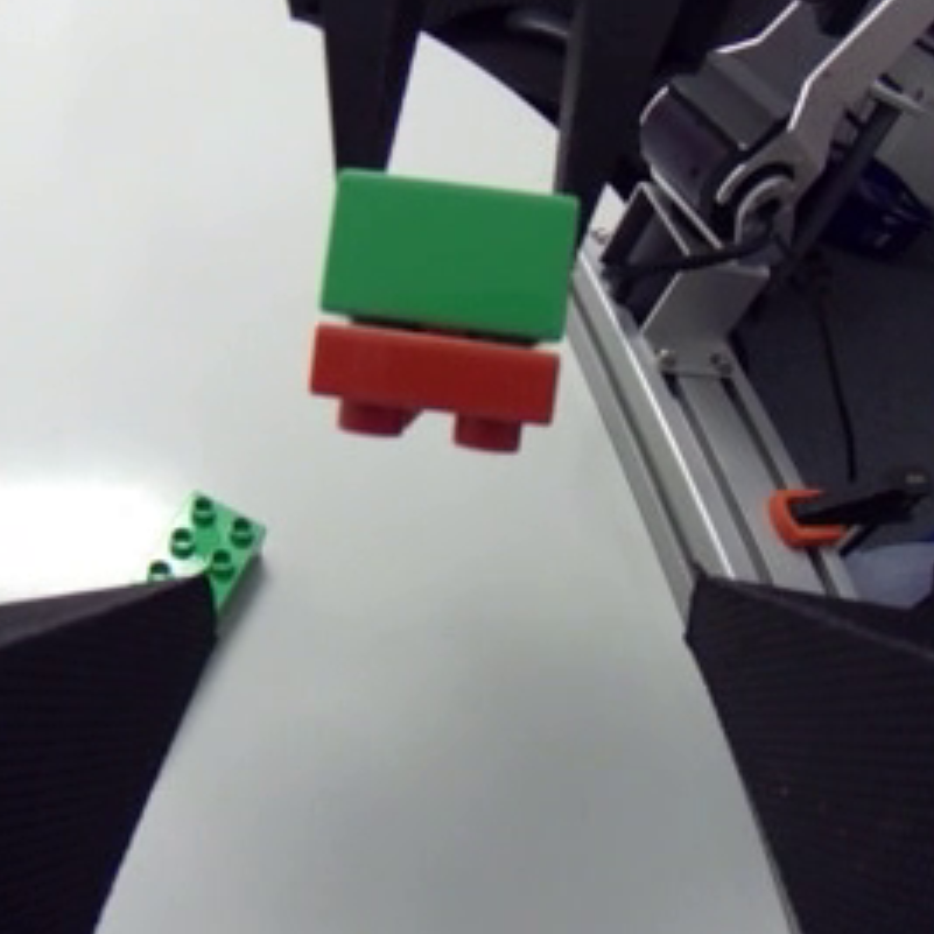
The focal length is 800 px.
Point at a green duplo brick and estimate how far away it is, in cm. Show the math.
Position in the image: (449, 253)
Edges: (328, 240), (568, 271)
Apparent size = sqrt((568 - 328)^2 + (271 - 240)^2) = 242 px
Real size ≈ 3.1 cm
Depth = focal length * real size / apparent size = 800 * 3.1 / 242 = 10.2 cm
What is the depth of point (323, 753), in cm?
25.0
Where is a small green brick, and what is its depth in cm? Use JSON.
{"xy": [215, 540], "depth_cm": 27.2}
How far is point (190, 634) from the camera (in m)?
0.106
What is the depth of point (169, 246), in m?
0.395
